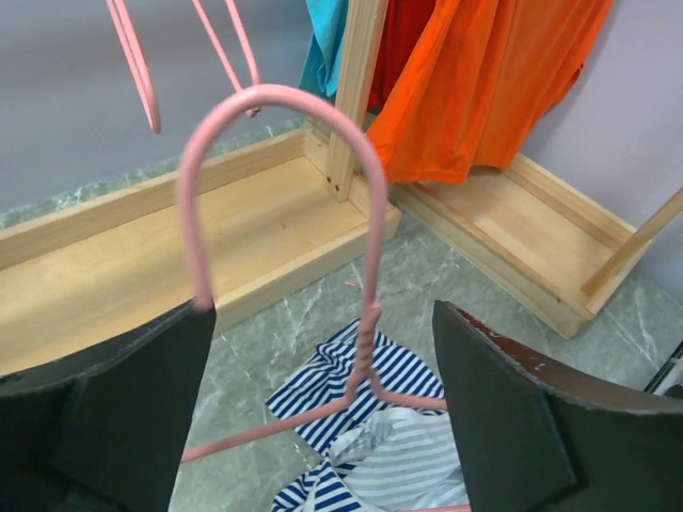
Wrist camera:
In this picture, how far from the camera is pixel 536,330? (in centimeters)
Approximately 57 centimeters.
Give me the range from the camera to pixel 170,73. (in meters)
Somewhere near 0.60 meters.
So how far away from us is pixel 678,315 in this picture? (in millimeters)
Looks like 624 millimeters.
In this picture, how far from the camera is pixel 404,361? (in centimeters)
About 48 centimeters.
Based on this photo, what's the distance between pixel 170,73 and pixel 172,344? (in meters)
Just about 0.60 meters.
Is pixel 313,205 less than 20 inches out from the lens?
Nope.
